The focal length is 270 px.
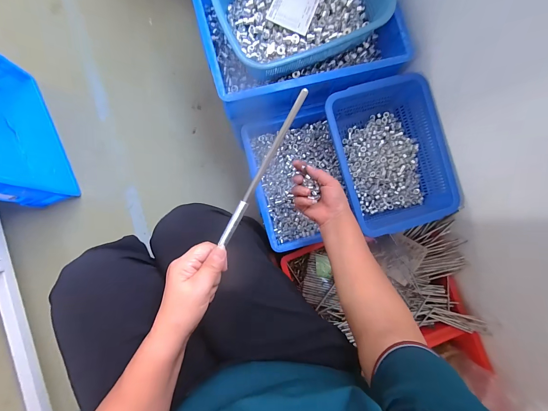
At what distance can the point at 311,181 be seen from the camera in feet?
1.665

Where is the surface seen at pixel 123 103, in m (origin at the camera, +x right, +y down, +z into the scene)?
(-0.446, -0.301, 0.797)

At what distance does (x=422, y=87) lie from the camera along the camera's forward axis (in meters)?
0.579

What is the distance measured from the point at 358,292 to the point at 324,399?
0.188 meters

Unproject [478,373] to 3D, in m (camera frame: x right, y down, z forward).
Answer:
(0.505, 0.415, 0.653)

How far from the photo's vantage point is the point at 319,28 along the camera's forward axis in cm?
58.5

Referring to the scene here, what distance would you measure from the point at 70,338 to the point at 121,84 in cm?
71.9

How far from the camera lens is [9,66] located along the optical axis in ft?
2.434

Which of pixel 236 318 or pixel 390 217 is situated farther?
pixel 390 217

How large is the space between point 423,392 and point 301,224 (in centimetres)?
44.0

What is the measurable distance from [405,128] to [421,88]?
0.305ft

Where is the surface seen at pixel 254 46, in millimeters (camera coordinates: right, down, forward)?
(-42, -332, 573)

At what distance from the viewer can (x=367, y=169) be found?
0.622 m

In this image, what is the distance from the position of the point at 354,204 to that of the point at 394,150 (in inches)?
6.82

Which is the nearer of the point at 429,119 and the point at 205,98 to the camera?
the point at 429,119

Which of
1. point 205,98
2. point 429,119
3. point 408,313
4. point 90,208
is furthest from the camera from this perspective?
point 205,98

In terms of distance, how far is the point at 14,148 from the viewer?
0.757 meters

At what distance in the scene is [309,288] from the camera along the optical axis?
27.00 inches

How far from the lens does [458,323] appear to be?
670mm

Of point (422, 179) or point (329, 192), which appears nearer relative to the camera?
point (329, 192)

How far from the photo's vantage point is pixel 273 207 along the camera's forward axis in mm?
660

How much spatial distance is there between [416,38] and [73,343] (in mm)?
846

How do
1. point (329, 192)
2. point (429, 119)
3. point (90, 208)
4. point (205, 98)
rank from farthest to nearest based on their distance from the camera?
point (205, 98), point (90, 208), point (429, 119), point (329, 192)
